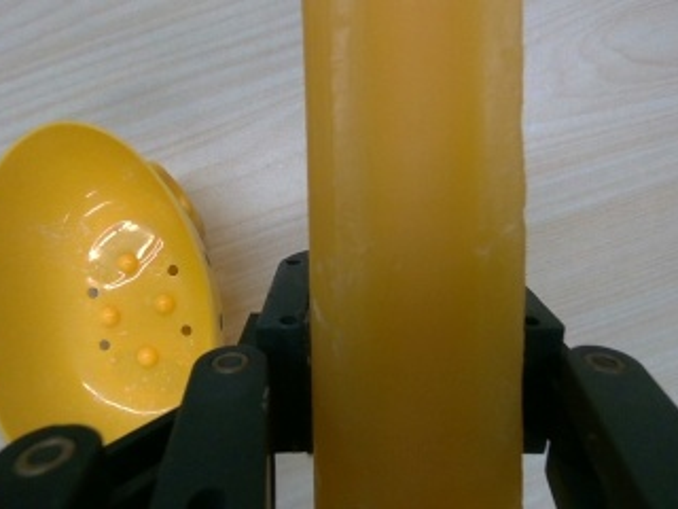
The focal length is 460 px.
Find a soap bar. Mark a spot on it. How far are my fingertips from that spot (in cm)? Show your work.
Where the fingertips would meet: at (391, 285), depth ≈ 11.4 cm
Soap bar: at (412, 62), depth ≈ 6.0 cm
Forward = object depth − fingertip depth = 6.0 − 11.4 = -5.4 cm
Right of the fingertips ≈ -0.2 cm
Down from the fingertips ≈ -3.3 cm
Distance = √(forward² + right² + down²) = √((-5.4)² + (-0.2)² + (-3.3)²) = 6.3 cm
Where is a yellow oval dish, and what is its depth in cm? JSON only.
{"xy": [94, 302], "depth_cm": 17.9}
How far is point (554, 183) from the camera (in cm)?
21.1
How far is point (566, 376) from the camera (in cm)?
7.1
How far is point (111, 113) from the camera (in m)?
0.204
